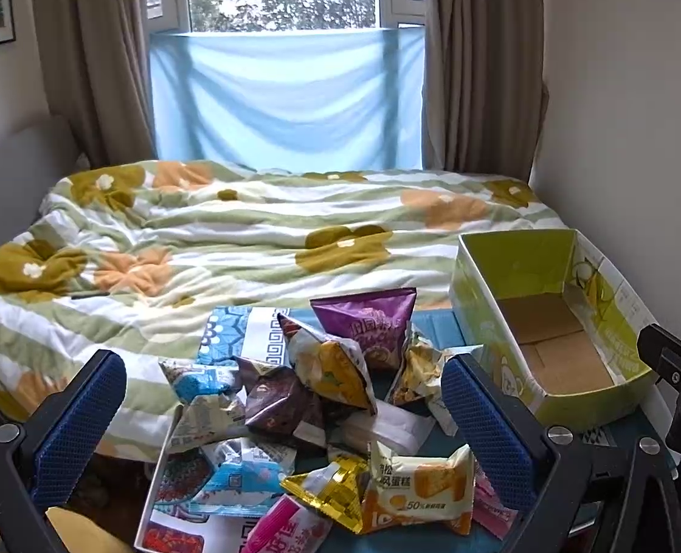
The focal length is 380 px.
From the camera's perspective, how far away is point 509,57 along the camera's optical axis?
1278mm

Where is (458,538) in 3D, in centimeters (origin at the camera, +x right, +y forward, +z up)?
(14.0, 32.2, -28.5)

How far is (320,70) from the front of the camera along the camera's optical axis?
1416mm

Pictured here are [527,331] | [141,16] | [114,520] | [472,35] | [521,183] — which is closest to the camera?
[527,331]

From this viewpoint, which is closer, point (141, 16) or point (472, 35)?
point (141, 16)

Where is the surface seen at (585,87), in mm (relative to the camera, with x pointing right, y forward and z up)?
(952, 1046, 665)

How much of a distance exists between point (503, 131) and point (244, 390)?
1554mm

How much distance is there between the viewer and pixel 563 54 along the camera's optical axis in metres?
1.118

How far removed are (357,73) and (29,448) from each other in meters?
1.659

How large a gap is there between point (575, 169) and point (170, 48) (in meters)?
1.731

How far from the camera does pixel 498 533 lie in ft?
1.025

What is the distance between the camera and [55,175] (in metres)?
1.106

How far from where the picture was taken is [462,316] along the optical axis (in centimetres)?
56.7

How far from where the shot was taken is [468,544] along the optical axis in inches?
12.36

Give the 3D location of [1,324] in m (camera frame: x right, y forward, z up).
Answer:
(-0.772, 0.598, -0.133)

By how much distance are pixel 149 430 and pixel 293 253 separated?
62.5cm

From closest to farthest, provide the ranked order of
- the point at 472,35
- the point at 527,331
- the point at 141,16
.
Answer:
the point at 527,331, the point at 141,16, the point at 472,35

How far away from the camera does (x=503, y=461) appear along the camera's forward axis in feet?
0.274

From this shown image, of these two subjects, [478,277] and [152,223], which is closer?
[478,277]

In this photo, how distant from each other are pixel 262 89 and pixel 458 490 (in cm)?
156.2

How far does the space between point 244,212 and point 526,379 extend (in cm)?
100.2

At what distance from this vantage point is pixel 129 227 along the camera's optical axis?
106.1 centimetres

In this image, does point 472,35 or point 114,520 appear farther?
point 472,35
